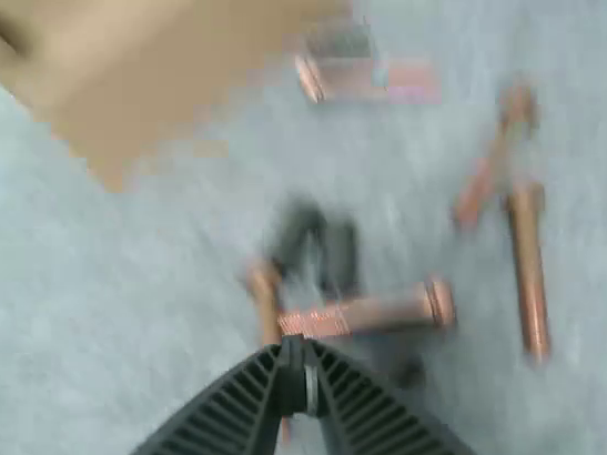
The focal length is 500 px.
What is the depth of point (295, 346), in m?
0.126
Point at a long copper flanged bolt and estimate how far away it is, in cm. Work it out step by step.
Pixel: (526, 200)
Endpoints: (524, 183), (531, 355)
Apparent size = √((531 − 524)² + (355 − 183)²) = 172 px
Actual size ≈ 7.4 cm
Depth = focal length × actual size / apparent size = 500 × 7.4 / 172 = 21.5 cm
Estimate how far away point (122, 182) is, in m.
0.287
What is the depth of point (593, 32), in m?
0.267
